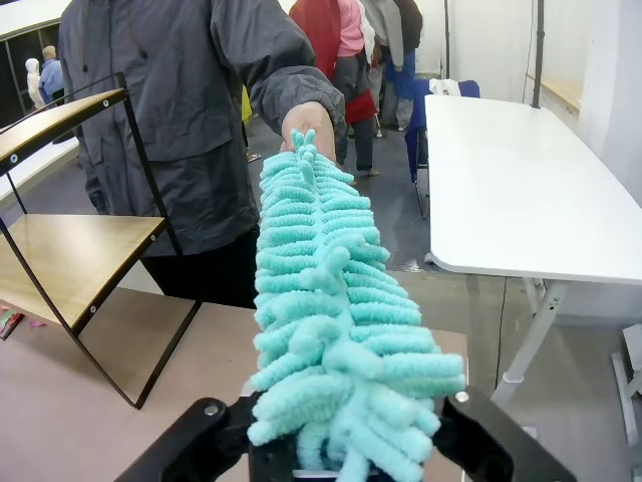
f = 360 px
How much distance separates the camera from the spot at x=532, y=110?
123.4 centimeters
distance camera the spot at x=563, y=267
53.0 centimeters
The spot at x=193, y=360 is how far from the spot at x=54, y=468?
26.3 centimeters
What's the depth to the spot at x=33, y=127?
26.8 centimeters
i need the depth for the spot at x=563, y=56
228.1 centimeters
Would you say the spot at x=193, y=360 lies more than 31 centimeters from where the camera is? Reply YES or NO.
YES
